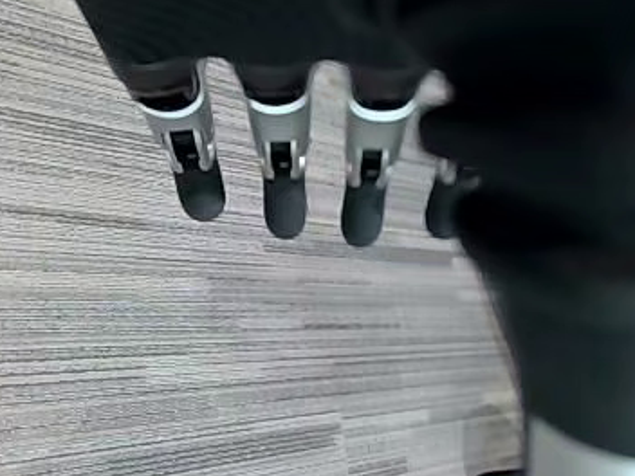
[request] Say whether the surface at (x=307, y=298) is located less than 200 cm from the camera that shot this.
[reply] Yes
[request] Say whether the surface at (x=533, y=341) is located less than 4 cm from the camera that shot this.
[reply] No
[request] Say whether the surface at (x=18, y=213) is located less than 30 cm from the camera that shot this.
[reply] No
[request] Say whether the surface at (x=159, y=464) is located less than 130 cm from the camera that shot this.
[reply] Yes
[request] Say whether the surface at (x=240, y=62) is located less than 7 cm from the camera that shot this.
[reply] No
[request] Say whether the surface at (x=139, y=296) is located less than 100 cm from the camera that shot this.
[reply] Yes
